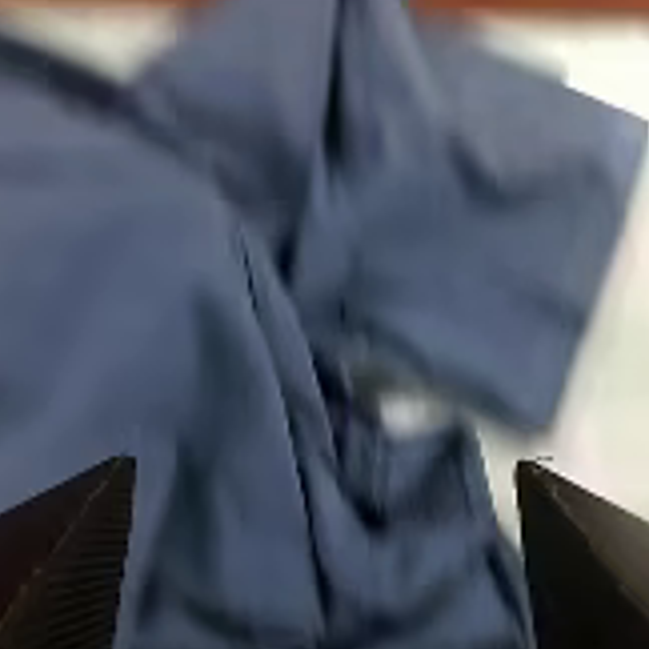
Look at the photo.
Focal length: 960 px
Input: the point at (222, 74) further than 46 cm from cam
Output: nope
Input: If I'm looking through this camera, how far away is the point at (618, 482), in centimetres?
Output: around 37.5 cm
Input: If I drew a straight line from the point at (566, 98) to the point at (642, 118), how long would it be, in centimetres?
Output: around 3.7 cm
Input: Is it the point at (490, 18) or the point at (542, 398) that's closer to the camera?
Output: the point at (542, 398)
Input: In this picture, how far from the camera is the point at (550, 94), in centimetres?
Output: around 41.3 cm
